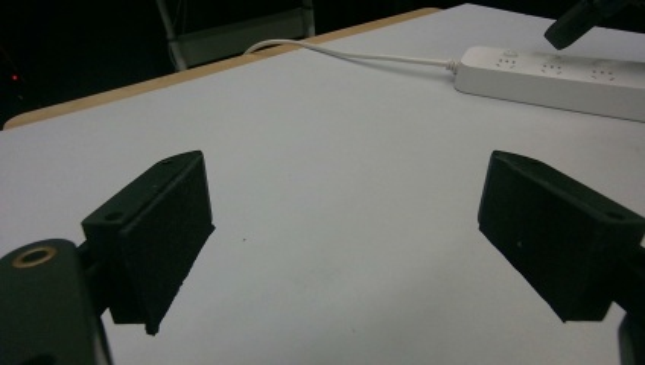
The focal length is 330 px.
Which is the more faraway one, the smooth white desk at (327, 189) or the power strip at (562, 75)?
the power strip
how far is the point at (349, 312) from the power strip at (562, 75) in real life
31.6 cm
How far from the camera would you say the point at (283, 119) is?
35.7 cm
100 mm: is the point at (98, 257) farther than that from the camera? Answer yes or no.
no
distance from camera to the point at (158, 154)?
32.3 cm
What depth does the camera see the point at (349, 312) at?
18.3 cm
